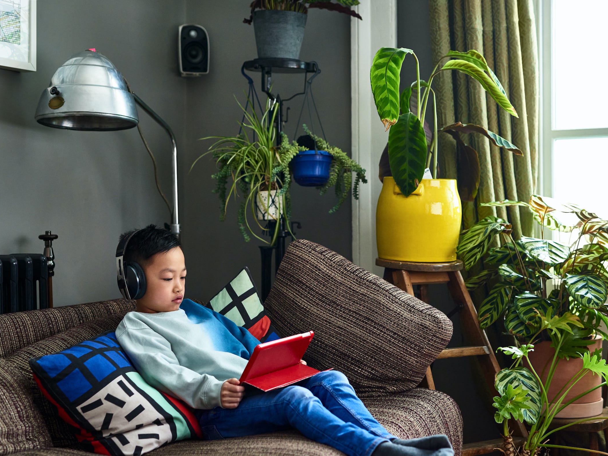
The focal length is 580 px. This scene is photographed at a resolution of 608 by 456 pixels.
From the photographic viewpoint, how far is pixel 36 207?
6.92 feet

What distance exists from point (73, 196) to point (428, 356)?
1.49 meters

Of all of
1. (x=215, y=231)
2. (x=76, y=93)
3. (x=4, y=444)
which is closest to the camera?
(x=4, y=444)

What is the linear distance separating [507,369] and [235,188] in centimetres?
133

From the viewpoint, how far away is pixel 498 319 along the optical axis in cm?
224

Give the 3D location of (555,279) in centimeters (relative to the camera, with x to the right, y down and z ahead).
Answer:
(84, 17, 195)

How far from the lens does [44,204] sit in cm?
214

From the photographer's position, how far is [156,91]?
2.65 metres

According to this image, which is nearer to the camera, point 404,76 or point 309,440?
point 309,440

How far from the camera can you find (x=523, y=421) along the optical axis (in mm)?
1855

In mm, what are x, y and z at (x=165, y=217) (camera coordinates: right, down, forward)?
(-663, -50, 2744)

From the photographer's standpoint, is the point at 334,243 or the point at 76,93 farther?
the point at 334,243

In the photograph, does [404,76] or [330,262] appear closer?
[330,262]

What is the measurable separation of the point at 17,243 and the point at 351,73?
1489mm

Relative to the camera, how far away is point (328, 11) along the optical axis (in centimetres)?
255

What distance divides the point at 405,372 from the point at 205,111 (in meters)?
1.71

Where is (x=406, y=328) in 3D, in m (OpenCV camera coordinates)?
(0.28, 0.28, 1.60)

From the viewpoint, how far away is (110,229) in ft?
7.95

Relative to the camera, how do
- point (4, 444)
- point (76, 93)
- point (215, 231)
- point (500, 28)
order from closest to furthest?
point (4, 444) → point (76, 93) → point (500, 28) → point (215, 231)

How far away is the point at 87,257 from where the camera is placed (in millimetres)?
2308

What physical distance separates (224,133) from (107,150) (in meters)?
0.58

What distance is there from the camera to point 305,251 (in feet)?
6.03

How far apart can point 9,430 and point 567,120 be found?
7.44 ft
